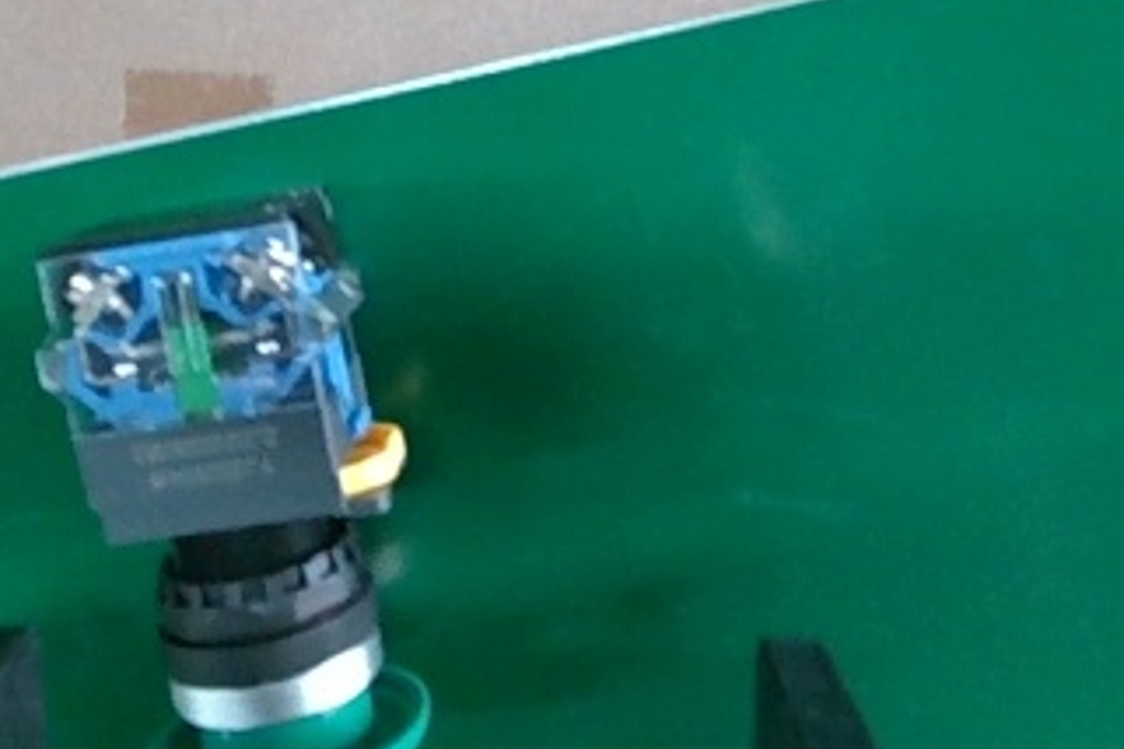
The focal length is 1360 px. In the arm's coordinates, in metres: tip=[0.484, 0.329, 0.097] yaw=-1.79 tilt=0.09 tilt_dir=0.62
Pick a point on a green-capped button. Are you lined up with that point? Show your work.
Green-capped button: at (215, 435)
Spot straight below the gripper: (439, 585)
Error right in the image ≈ -0.021 m
Error up in the image ≈ 0.033 m
Image right, in the arm's axes = (cos(yaw), sin(yaw)) = (cos(-1.79), sin(-1.79)) = (-0.217, -0.976)
Image up, in the arm's axes = (-sin(yaw), cos(yaw)) = (0.976, -0.217)
Move = error right × image right + error up × image up = -0.021 × (-0.217, -0.976) + 0.033 × (0.976, -0.217) = (0.037, 0.013) m
New position = tip + move = (0.484, 0.329) + (0.037, 0.013) = (0.521, 0.342) m
Distance to move = √(0.037² + 0.013²) = 0.039 m
Lined up (within 0.02 m)? 0.039 ≥ 0.02, so no
